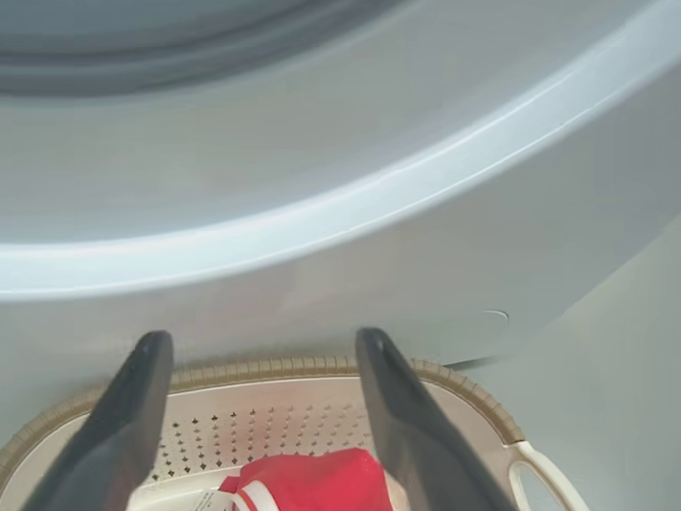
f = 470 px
Q1. Depth reading at point (83, 391)? I need it in mm. Digits only.
A1. 204

Q2. Could you figure out which of point (625, 437) and point (128, 118) is farther away?
A2. point (625, 437)

Q3. How far from point (581, 63) is point (618, 12)? I need it in mm. Digits only.
A3. 16

